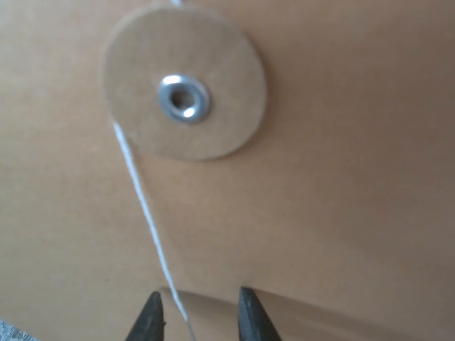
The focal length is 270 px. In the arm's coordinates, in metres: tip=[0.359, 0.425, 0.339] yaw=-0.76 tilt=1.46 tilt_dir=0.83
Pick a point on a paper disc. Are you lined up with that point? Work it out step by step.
Paper disc: at (185, 83)
Spot straight below the gripper: (205, 305)
Gap right in the picture ≈ 0.006 m (measured in the arm's xy plane; from this camera angle, the point appears left of the landing spot)
Gap up in the picture ≈ -0.002 m
Picture right, in the arm's axes = (cos(yaw), sin(yaw)) = (cos(-0.76), sin(-0.76)) = (0.725, -0.689)
Picture up, in the arm's axes = (-sin(yaw), cos(yaw)) = (0.689, 0.725)
Move = gap right · picture right + gap up · picture up = 0.006 · (0.725, -0.689) + (-0.002) · (0.689, 0.725) = (0.003, -0.006) m
Goal = tip + move = (0.359, 0.425) + (0.003, -0.006) = (0.362, 0.419) m
Length of the move = √(0.003² + (-0.006)²) = 0.007 m
Lined up (within 0.02 m)? 0.007 < 0.02, so yes
